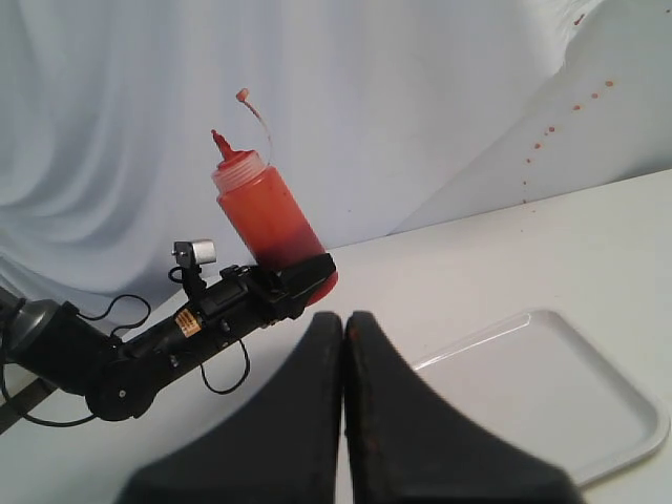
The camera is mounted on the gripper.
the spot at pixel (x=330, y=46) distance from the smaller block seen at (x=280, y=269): can't see any smaller block
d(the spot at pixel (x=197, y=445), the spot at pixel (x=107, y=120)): 1083 millimeters
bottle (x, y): (x=268, y=216)
